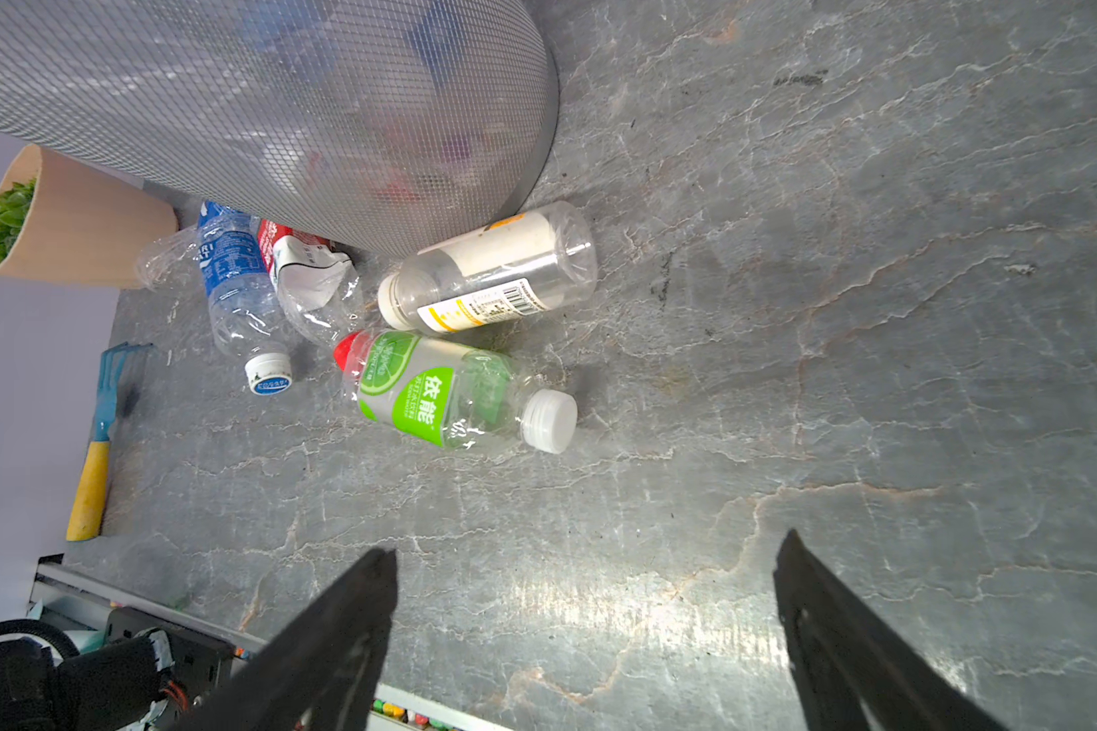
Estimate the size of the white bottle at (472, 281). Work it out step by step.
Physical size ≈ 15.3 cm
Endpoints: (380, 310), (592, 244)
Apparent size = √((592 - 380)² + (310 - 244)²) = 222 px
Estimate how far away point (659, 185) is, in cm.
28.9
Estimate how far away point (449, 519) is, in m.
0.309
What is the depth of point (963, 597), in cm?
19.3
